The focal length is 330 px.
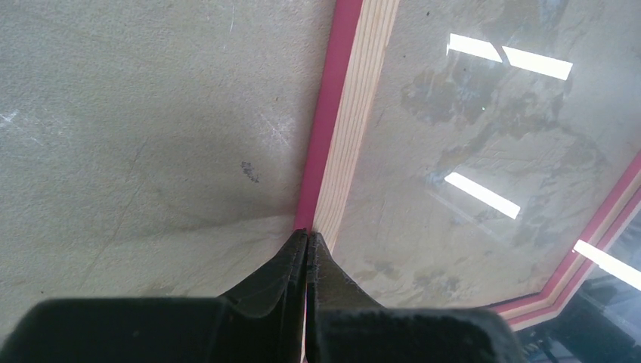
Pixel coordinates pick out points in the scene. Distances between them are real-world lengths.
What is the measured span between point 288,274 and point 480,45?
0.462 feet

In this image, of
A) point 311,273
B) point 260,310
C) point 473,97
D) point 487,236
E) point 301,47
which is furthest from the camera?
point 487,236

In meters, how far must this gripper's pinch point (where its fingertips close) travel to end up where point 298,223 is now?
0.016

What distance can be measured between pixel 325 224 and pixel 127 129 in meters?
0.088

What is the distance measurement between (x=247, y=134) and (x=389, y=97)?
0.220 feet

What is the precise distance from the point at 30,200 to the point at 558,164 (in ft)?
0.995

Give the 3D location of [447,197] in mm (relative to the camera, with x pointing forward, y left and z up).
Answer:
(204, -77, -8)

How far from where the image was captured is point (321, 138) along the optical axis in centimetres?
13.7

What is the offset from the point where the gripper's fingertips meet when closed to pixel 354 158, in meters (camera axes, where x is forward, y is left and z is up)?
(-0.009, -0.020, 0.035)

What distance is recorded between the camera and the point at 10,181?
0.353 ft

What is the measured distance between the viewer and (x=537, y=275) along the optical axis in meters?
0.331

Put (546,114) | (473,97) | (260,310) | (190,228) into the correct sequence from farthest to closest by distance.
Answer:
(546,114) > (473,97) > (190,228) > (260,310)

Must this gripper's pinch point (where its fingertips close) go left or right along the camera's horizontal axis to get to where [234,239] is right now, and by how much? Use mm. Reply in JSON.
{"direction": "left", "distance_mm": 36}

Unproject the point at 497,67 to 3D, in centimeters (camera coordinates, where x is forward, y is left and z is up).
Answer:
(16.7, -8.9, 6.0)

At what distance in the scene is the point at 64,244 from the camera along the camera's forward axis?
0.409 feet

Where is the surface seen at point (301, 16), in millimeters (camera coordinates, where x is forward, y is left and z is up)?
(117, 9, 61)

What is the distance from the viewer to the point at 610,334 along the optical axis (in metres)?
0.390

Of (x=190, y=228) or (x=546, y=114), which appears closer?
(x=190, y=228)

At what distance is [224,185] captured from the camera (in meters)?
0.139

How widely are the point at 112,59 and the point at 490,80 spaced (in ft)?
0.554

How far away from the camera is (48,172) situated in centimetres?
11.1

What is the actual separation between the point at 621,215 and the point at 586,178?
9.3 centimetres

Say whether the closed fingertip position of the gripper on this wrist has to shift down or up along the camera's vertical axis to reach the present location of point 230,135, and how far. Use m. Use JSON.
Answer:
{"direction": "up", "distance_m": 0.044}

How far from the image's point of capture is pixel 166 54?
0.351 ft

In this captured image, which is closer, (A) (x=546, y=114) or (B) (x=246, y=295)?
(B) (x=246, y=295)

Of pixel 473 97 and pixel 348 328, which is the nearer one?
pixel 348 328

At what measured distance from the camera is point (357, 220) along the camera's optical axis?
0.601 ft
